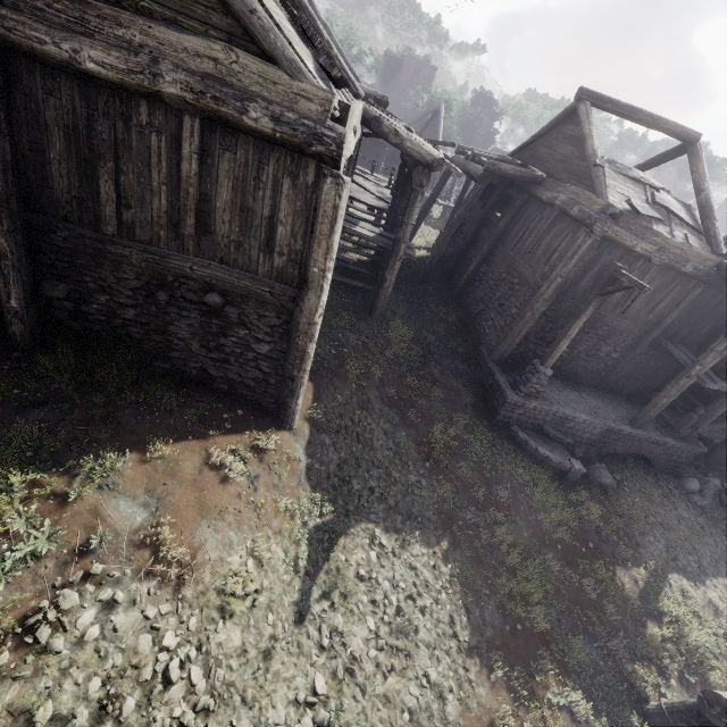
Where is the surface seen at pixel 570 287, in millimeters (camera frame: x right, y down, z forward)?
(7075, -2578, 12406)

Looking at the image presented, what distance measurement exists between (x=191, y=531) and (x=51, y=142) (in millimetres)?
6016

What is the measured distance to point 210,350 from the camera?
7043mm

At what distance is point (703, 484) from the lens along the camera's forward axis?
1420 cm

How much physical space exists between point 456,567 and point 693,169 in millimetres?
16336

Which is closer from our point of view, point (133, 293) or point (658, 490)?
point (133, 293)

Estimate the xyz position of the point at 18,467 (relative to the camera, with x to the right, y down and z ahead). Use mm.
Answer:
(-4753, 1433, 5012)

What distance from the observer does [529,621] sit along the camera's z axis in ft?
27.5

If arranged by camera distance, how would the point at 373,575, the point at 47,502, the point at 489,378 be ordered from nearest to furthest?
the point at 47,502 < the point at 373,575 < the point at 489,378

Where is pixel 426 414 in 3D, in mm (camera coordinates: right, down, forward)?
(2030, 1627, 11703)

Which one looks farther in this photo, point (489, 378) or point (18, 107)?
point (489, 378)

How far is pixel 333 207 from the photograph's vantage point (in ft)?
18.3

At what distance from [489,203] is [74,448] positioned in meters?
17.8

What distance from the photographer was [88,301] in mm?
6504

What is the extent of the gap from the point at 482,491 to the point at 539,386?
4.22m

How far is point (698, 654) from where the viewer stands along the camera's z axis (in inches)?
356

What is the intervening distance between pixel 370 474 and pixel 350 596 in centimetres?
283

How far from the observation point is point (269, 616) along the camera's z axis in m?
6.01

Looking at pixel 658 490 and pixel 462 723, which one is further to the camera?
pixel 658 490

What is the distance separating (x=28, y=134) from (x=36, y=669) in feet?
22.0

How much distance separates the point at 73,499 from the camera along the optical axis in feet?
16.2

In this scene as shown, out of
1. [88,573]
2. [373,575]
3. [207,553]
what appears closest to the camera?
[88,573]

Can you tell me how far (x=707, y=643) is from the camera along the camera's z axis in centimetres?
914
